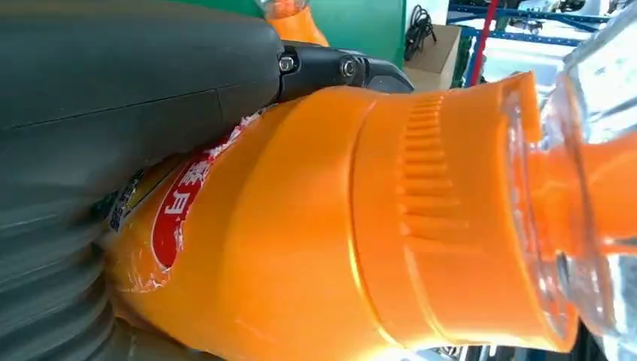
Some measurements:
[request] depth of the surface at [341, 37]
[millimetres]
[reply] The camera is 506 millimetres from the surface at [341, 37].
